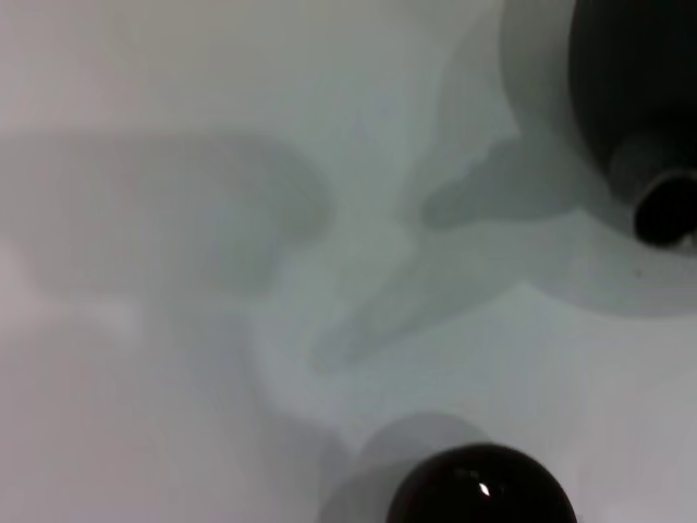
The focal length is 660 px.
Operator: Which of these is closer to the viewer: the spot at (682, 441) or the teacup near (479, 491)?
Robot: the teacup near (479, 491)
Operator: what is distance of the spot at (182, 216) to the camera
Answer in mm.
Robot: 194 mm
Operator: Camera-to-spot at (343, 77) range? Answer in mm.
Robot: 211 mm
Operator: I'd like the distance from the camera to the spot at (559, 476). Answer in mm.
Robot: 197 mm
Operator: What is the direct line distance between the spot at (682, 441) and the teacup near (479, 491)? Answer in mm.
Robot: 76 mm
Operator: What is the Euclidean distance between the spot at (171, 284) and the spot at (343, 77)? Answer in mm.
Robot: 84 mm
